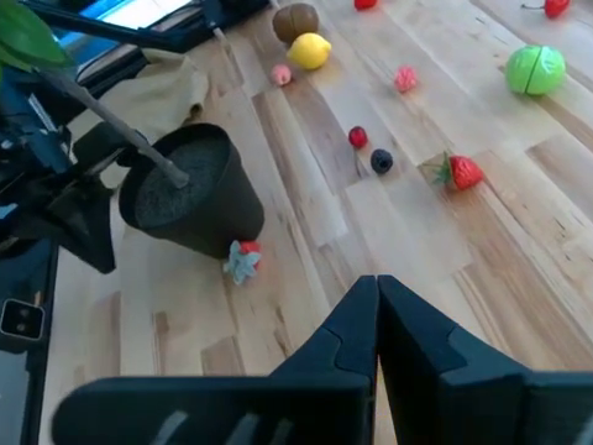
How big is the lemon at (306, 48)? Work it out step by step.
True size ≈ 4.6 cm
Opposite edges: (294, 42), (327, 60)
Size in pixels = √((327 − 294)² + (60 − 42)²) = 38 px
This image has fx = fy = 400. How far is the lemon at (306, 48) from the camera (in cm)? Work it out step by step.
Distance = focal length × true size ÷ size in pixels = 400 × 4.6 ÷ 38 = 48.4 cm
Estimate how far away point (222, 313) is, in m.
0.384
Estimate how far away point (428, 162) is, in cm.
39.7
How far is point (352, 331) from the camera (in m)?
0.072
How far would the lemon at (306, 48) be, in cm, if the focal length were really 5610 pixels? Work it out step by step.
Distance = focal length × true size ÷ size in pixels = 5610 × 4.6 ÷ 38 = 679.1 cm
